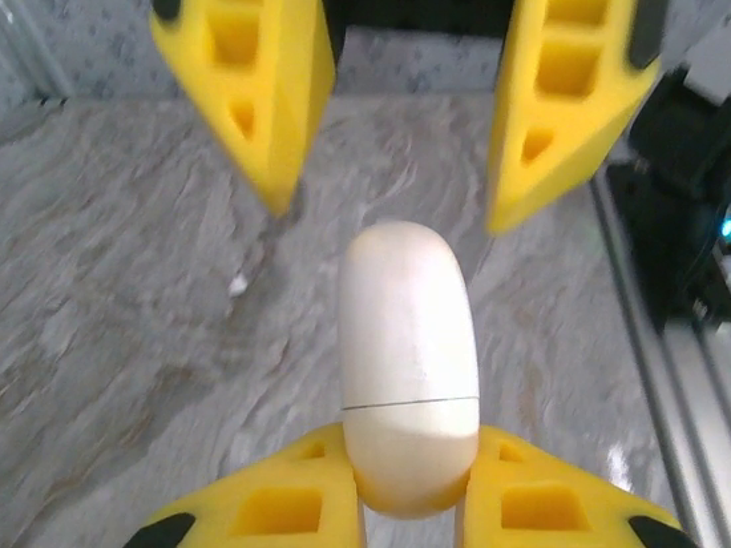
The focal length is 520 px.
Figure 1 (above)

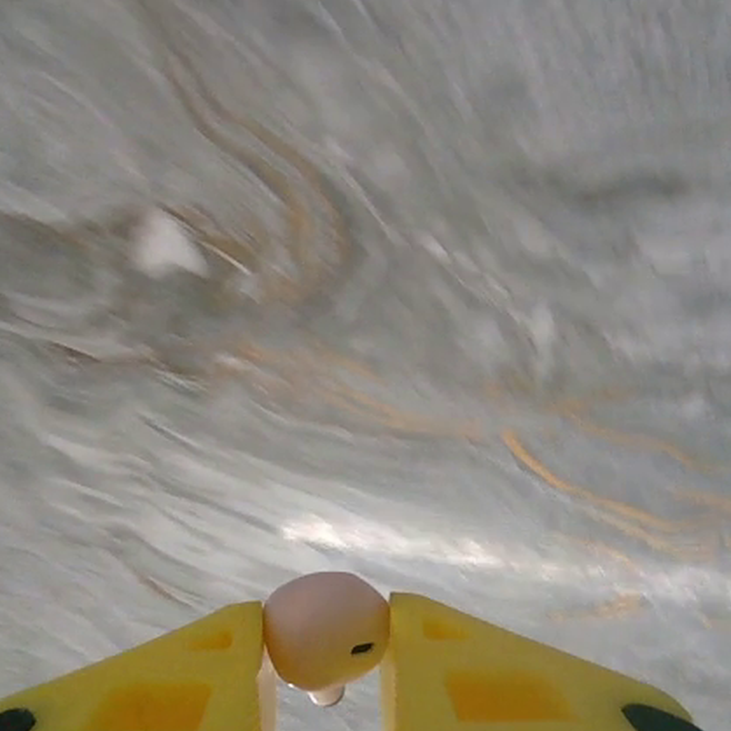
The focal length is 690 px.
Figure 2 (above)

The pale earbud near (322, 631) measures 0.015 m across.
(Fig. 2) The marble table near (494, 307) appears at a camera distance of 0.161 m.
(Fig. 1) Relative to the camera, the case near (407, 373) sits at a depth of 0.068 m.
